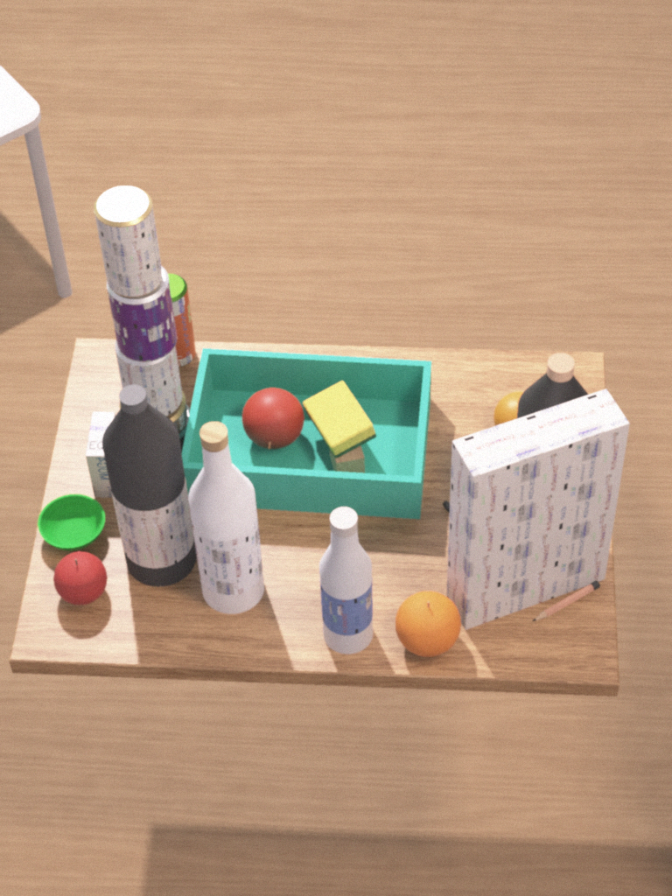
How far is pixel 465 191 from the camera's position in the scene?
366.1cm

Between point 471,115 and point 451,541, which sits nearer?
point 451,541

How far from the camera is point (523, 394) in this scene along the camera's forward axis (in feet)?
6.710

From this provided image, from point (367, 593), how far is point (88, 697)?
102.3 cm

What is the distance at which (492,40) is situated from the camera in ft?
13.007

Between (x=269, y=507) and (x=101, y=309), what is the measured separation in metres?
1.333

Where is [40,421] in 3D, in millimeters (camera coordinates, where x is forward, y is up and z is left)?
(3303, 50, 549)

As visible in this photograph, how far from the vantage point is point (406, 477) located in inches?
85.93

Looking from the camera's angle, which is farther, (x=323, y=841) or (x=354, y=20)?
(x=354, y=20)

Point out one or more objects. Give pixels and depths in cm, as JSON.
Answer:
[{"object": "bottle", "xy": [226, 528], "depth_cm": 201.7}]

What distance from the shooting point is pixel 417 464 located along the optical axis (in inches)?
86.42

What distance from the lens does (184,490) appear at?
2.085 metres

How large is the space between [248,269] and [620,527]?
935 mm

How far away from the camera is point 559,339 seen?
3.397m

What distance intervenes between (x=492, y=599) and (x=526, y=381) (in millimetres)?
388

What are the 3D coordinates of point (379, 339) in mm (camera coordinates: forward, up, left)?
(3410, 209, -83)

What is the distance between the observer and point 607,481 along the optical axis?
6.587 ft

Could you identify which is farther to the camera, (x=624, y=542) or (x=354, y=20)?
(x=354, y=20)
